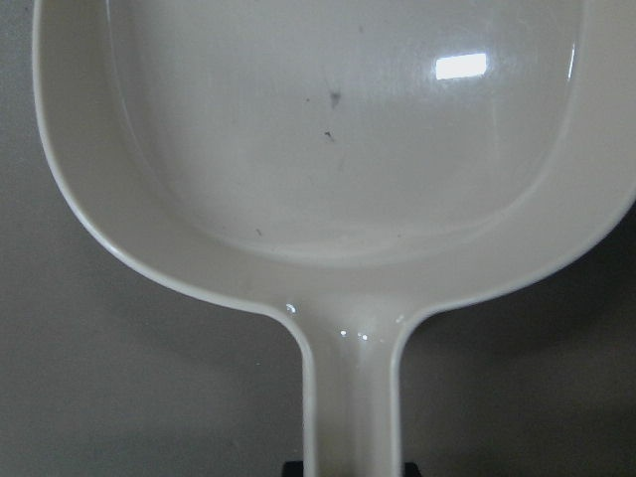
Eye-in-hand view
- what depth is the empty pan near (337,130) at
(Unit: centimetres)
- 20.0 cm
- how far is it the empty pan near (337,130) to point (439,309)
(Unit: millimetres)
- 90 mm
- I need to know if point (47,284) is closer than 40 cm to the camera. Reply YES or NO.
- YES
